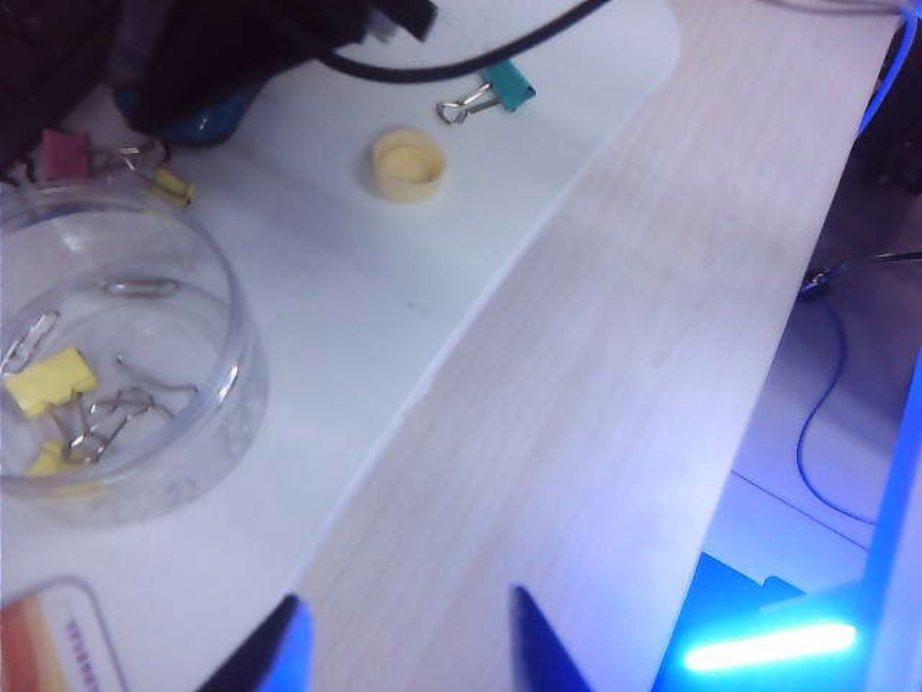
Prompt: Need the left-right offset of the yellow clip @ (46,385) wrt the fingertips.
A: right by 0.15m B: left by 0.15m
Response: B

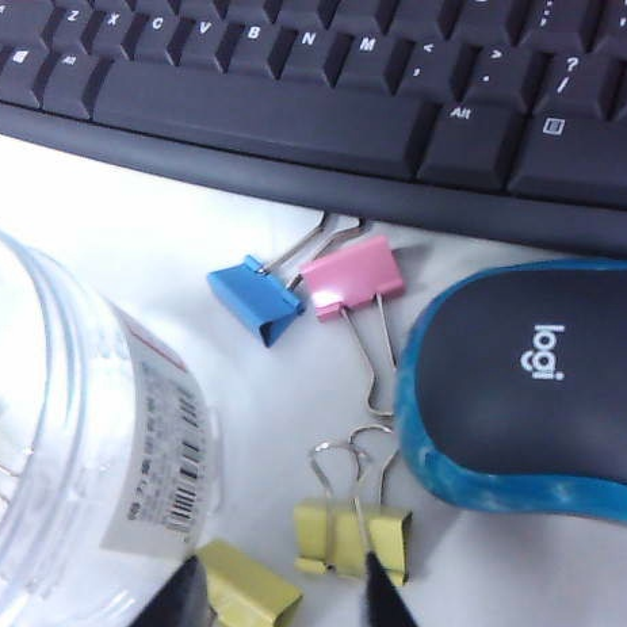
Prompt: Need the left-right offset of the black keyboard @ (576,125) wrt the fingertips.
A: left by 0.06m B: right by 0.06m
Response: B

